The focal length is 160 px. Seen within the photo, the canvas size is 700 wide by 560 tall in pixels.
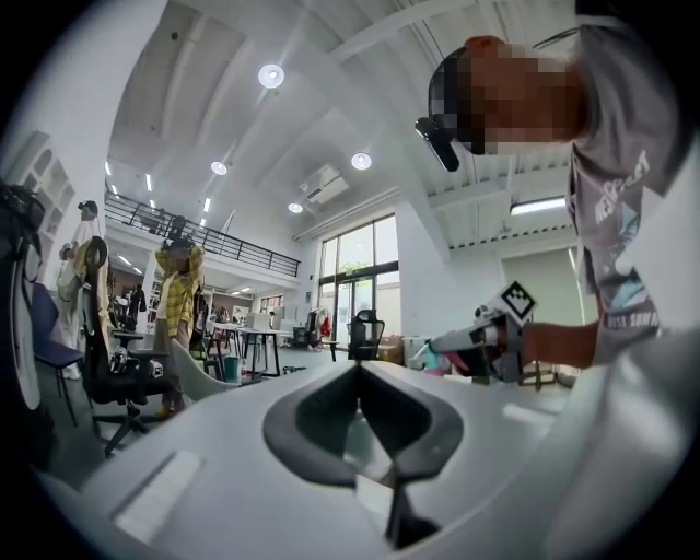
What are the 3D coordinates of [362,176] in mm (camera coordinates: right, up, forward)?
(304, 3432, 4920)

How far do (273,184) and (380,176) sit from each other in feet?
12.90

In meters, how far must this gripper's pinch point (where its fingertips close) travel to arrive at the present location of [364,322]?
2.05

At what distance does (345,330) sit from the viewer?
5313mm

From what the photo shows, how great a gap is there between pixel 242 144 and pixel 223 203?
3.03 meters

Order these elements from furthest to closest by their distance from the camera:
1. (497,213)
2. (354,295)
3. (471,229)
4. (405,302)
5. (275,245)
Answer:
(275,245) > (354,295) > (405,302) > (471,229) > (497,213)

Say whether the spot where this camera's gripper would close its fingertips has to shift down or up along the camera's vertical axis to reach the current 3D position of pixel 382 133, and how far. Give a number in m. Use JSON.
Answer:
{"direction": "up", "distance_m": 1.291}

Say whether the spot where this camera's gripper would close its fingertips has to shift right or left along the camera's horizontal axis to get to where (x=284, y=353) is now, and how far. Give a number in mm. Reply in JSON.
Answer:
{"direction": "left", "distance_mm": 1966}

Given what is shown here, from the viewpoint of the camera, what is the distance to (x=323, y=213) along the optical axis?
646.7 cm

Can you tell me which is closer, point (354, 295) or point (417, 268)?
point (417, 268)

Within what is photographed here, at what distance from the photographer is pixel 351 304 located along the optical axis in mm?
5414

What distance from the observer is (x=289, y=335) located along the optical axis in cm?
562.0

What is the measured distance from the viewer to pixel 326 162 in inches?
179.99

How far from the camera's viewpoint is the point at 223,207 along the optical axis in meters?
5.79

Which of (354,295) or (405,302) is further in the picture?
(354,295)

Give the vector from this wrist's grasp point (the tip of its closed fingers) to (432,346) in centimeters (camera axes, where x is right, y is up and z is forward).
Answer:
(11.5, -4.9, 12.1)

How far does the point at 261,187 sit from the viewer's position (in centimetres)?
546.4

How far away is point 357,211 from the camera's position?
5472mm

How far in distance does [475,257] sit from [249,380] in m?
4.90

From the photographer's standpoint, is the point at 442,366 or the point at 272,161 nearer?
the point at 442,366

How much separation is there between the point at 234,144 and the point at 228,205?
2892 mm

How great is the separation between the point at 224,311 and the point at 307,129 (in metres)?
5.19

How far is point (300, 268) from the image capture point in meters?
7.12

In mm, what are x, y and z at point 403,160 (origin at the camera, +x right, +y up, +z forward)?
(481, 1165, 1356)

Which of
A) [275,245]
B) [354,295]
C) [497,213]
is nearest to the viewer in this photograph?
[497,213]

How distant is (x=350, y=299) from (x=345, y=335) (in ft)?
3.99

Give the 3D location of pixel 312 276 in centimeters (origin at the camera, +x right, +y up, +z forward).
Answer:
(-164.8, 16.4, 649.0)
